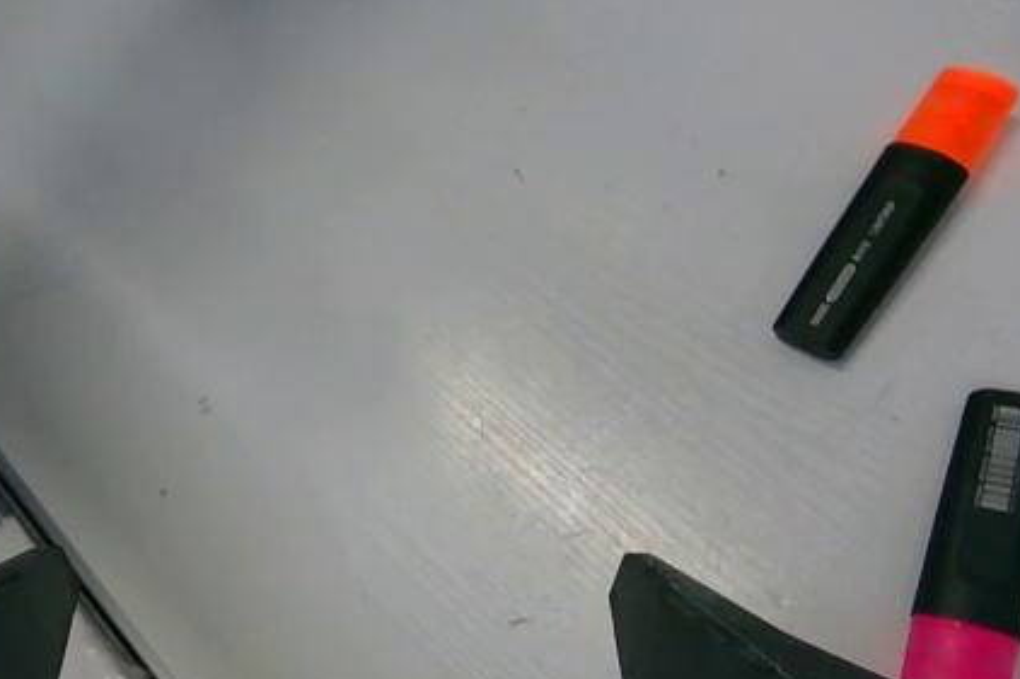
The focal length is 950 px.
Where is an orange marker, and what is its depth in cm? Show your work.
Position in the image: (919, 175)
Edge pixels: (801, 346), (990, 72)
Apparent size = √((990 - 801)² + (346 - 72)²) = 333 px
True size ≈ 10.9 cm
Distance = focal length × true size / apparent size = 950 × 10.9 / 333 = 31.1 cm
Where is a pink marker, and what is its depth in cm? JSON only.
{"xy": [984, 544], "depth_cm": 26.4}
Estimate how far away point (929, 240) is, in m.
0.31
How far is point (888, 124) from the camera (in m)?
0.33
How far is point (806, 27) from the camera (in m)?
0.35
